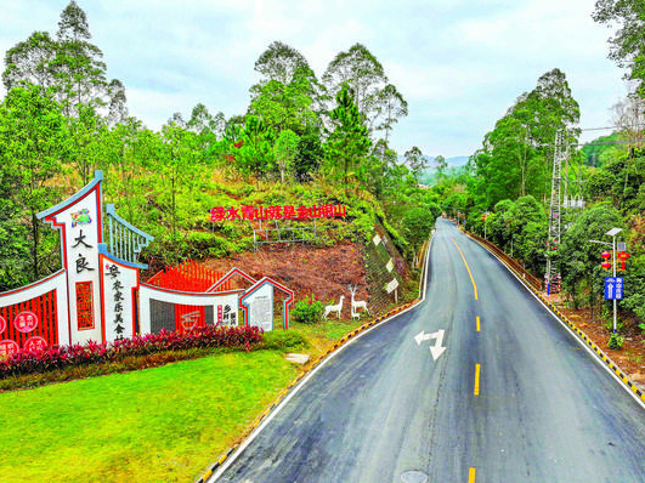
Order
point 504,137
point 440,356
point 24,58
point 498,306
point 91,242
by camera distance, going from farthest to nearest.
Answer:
point 504,137 > point 24,58 > point 498,306 > point 440,356 > point 91,242

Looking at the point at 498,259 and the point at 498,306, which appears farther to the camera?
the point at 498,259

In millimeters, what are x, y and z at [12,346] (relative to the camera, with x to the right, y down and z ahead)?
(-8806, 2991, 12478)

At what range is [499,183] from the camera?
179ft

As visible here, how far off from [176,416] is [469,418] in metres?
7.41

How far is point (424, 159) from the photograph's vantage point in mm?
57540

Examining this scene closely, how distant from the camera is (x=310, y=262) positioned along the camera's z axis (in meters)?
24.7

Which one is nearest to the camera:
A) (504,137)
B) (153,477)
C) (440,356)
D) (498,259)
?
(153,477)

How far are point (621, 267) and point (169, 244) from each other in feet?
70.0

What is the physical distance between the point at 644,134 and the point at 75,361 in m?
43.0

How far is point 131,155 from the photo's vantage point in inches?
762

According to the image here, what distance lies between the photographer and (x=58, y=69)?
30811mm

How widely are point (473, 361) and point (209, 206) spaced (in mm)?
16998

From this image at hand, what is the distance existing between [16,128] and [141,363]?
29.1 ft

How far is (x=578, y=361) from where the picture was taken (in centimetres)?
1542

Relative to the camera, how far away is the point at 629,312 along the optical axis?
19546 millimetres

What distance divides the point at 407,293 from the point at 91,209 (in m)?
20.6

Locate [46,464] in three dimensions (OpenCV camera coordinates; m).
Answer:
(-5.40, 4.37, 8.58)

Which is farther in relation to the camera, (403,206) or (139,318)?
(403,206)

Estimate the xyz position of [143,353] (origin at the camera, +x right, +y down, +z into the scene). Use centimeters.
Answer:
(-573, 361, 1397)

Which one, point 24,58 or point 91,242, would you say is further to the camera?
point 24,58

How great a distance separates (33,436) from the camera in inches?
376

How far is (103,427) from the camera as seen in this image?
397 inches
